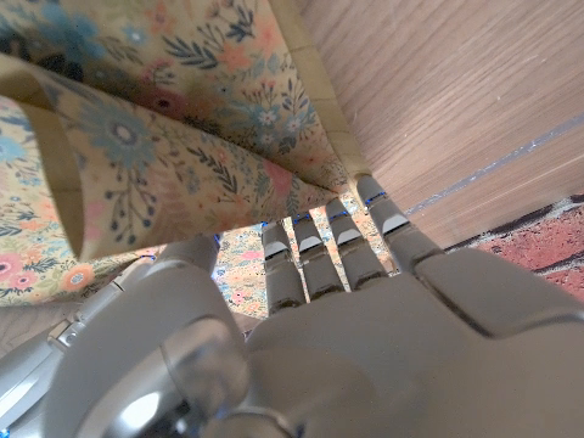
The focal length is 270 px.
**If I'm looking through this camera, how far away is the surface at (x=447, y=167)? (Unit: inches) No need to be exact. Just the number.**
7

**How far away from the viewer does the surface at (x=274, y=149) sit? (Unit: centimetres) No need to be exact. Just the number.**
12

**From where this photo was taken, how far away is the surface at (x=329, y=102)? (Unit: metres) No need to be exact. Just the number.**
0.11

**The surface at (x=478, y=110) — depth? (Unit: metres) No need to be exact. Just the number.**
0.13

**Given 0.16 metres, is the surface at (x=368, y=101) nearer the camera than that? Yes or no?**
yes

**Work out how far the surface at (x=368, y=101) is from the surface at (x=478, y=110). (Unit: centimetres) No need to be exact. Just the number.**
6

